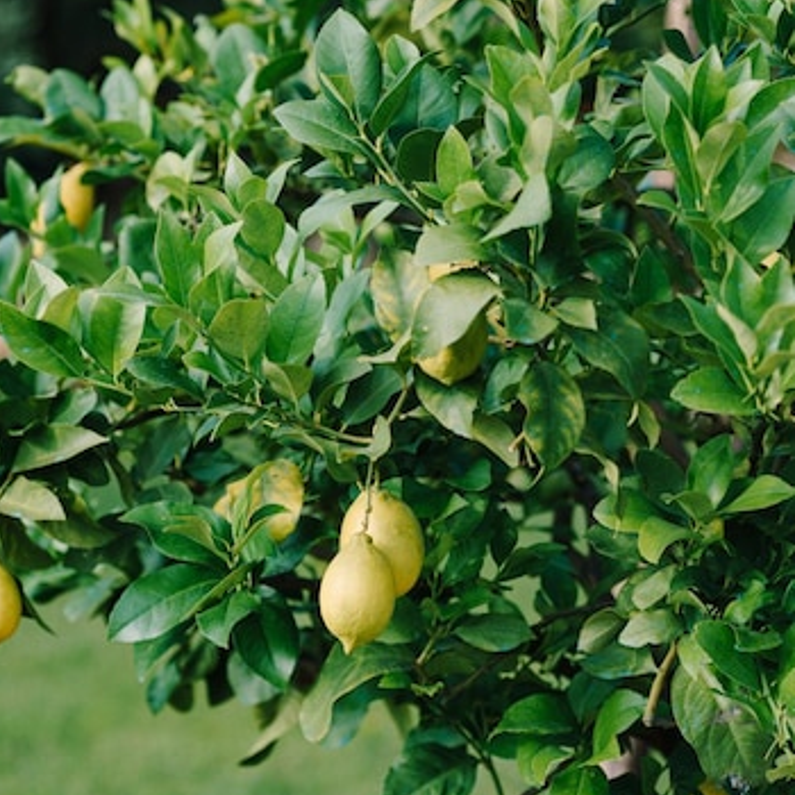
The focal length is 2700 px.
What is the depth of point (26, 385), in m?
1.931
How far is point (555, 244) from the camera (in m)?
1.714
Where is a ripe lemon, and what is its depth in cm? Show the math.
Pixel: (357, 593)
Edges: (348, 653), (362, 532)
Size in pixels = √((362 − 348)² + (653 − 532)²) = 122 px
Real size ≈ 7.9 cm
Distance = focal length × real size ÷ size in pixels = 2700 × 7.9 ÷ 122 = 174.8 cm
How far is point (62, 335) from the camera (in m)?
1.841
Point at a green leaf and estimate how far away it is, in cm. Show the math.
Pixel: (162, 603)
Edges: (107, 632), (219, 573)
Size in pixels = √((219 − 107)² + (632 − 573)²) = 127 px
Real size ≈ 8.6 cm
Distance = focal length × real size ÷ size in pixels = 2700 × 8.6 ÷ 127 = 182.8 cm
